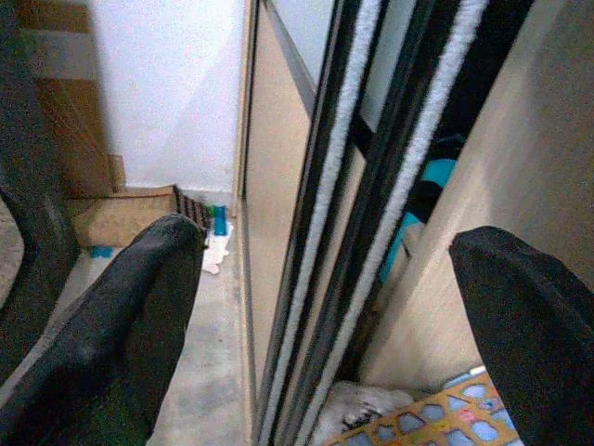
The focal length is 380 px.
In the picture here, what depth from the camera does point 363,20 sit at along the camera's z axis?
22.6 centimetres

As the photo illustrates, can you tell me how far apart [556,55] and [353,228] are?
0.205m

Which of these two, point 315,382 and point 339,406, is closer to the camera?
point 315,382

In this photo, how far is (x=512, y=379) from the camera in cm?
7.7

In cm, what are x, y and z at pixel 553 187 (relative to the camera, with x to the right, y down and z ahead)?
(24.9, -3.2, 36.7)

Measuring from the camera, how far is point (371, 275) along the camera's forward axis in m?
0.293

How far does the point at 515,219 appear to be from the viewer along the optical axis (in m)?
0.388

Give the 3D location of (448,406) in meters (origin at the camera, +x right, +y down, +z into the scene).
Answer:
(0.199, 0.246, 0.500)

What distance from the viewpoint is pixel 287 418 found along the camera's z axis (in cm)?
50.8

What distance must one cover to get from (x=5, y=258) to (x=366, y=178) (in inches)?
29.92

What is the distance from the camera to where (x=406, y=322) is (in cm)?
47.3

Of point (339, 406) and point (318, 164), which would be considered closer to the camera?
point (318, 164)

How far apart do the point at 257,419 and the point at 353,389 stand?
0.651 ft

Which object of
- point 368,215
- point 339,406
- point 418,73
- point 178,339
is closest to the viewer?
point 178,339

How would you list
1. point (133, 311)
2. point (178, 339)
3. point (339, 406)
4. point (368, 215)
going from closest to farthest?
1. point (133, 311)
2. point (178, 339)
3. point (368, 215)
4. point (339, 406)

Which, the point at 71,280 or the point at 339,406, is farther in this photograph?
the point at 71,280

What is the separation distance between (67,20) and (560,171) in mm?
1053

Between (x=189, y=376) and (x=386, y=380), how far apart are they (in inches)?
18.88

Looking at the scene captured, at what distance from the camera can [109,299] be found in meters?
0.061

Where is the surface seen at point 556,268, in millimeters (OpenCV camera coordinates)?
(49, 9, 72)

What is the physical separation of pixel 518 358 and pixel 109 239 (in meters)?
1.142

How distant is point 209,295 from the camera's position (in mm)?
1001

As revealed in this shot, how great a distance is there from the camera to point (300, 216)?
35.0 centimetres
